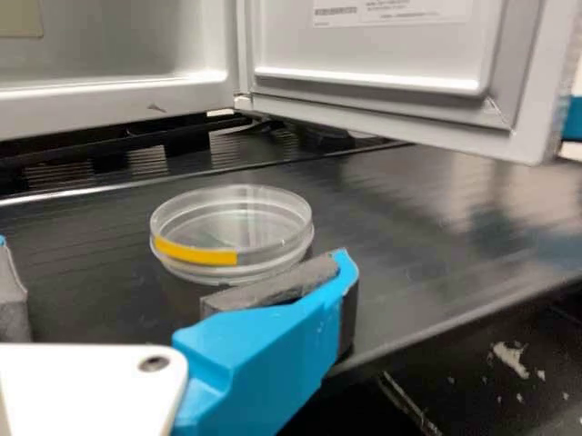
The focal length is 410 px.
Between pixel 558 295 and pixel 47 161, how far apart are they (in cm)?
37.9

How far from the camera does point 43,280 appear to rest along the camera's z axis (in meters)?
0.214

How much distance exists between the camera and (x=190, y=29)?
0.500 meters

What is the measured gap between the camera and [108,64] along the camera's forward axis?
0.624 meters

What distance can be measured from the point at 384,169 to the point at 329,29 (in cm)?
13.4

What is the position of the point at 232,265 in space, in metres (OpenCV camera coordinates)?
(-0.027, 0.025, 0.199)

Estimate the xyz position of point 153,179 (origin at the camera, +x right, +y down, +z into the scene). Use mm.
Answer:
(-121, -32, 368)

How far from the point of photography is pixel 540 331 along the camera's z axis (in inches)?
15.90

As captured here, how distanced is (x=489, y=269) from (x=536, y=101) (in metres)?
0.110

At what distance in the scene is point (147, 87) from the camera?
1.342ft

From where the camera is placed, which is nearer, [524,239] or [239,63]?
[524,239]

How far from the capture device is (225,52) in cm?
47.2

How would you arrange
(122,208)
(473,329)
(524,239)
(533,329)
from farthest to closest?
(533,329), (122,208), (524,239), (473,329)

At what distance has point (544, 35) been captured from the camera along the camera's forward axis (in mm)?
237

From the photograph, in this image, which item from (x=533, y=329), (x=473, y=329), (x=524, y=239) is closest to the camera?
(x=473, y=329)

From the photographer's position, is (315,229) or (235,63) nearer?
(315,229)

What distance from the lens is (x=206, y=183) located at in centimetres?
35.4

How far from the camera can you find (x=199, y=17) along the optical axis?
482mm

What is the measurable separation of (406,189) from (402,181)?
0.069 ft

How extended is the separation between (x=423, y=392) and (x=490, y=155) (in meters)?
0.199

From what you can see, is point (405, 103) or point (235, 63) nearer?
point (405, 103)

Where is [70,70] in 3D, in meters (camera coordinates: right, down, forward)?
(-0.312, -0.208, 0.591)

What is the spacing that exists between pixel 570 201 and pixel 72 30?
63.4 cm
